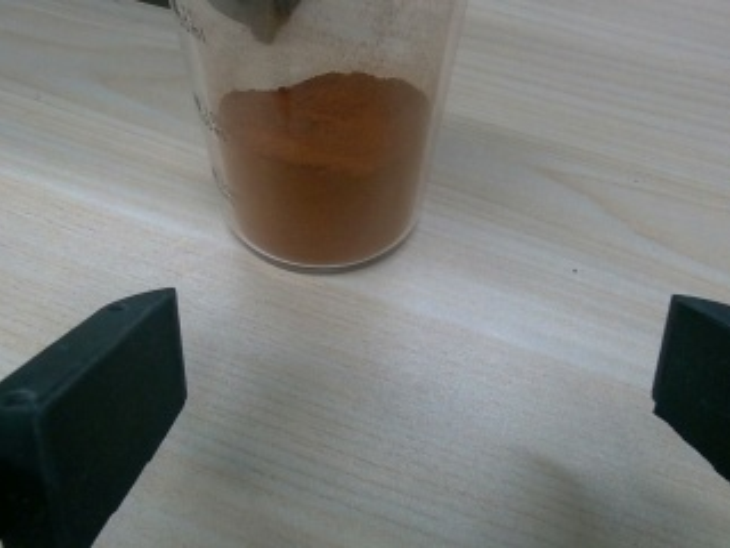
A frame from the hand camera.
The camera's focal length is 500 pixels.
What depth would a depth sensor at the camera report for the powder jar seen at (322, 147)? around 0.131 m
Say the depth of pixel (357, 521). around 0.127 m
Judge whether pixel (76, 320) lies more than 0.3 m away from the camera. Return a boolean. false
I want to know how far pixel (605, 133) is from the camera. around 0.233 m
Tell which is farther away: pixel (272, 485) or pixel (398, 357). pixel (398, 357)
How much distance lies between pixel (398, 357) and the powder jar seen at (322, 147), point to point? around 0.068 m
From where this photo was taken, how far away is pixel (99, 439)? around 0.067 m
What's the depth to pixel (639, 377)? around 0.158 m
